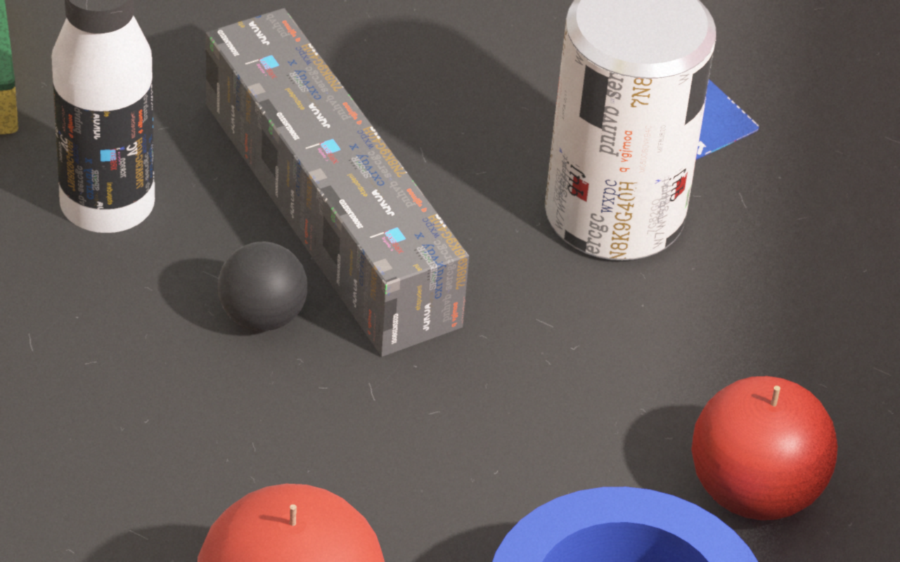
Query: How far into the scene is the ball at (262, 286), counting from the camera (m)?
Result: approx. 1.26m
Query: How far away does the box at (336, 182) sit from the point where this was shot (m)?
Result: approx. 1.29m
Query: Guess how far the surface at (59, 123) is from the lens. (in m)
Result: approx. 1.29m
